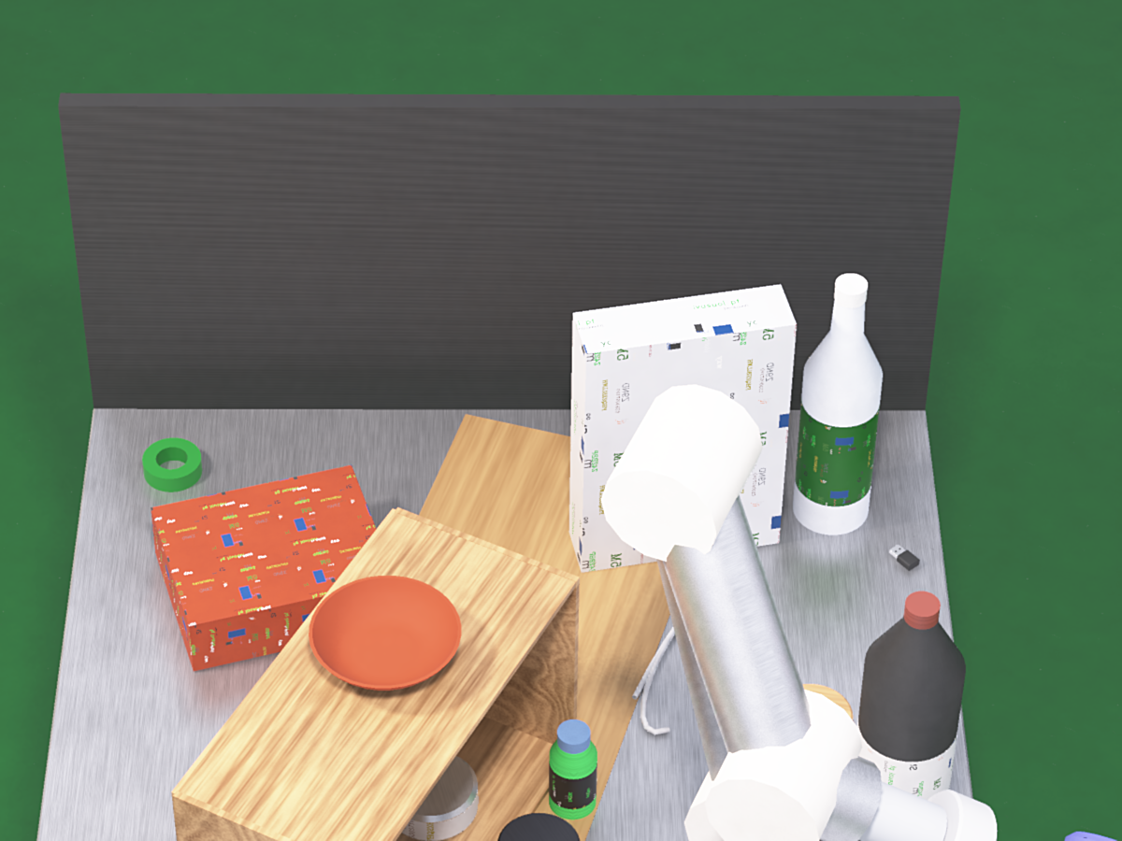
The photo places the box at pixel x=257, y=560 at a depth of 3.26 m.
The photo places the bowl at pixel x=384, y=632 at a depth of 2.96 m.
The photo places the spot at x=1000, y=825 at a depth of 4.05 m.
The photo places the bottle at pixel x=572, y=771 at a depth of 3.07 m.
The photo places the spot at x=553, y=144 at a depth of 3.35 m.
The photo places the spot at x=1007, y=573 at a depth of 4.35 m.
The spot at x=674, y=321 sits 3.17 m from the camera.
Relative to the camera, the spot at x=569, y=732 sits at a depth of 3.07 m.
